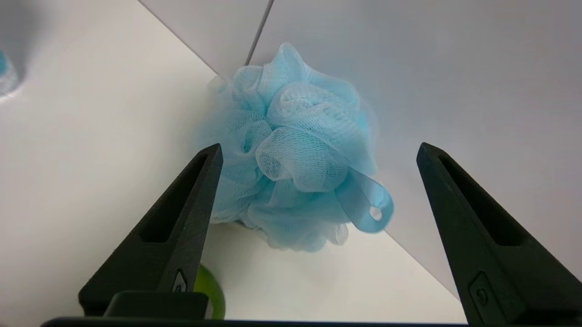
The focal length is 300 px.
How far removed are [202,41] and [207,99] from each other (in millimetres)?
63

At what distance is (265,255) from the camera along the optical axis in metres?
0.308

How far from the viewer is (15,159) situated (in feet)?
0.813

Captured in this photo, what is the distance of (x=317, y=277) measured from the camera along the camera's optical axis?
325 millimetres

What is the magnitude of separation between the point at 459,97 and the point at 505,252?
14.2 centimetres

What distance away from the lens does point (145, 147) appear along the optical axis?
29.6cm

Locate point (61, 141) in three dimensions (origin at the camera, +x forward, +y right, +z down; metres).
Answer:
(0.267, -0.211, -0.023)

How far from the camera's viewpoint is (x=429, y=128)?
22.5 cm

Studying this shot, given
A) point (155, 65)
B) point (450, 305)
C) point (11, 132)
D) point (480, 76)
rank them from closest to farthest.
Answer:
point (480, 76)
point (11, 132)
point (155, 65)
point (450, 305)

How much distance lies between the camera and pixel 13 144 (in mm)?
251

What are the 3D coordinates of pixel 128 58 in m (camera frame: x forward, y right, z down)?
(0.323, -0.180, -0.119)

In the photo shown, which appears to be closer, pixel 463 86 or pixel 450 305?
pixel 463 86

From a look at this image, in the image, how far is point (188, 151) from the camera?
0.312 meters

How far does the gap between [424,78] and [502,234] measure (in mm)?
137

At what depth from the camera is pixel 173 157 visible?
305 mm

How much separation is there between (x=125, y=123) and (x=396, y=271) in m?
0.355

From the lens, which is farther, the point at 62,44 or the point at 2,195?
the point at 62,44
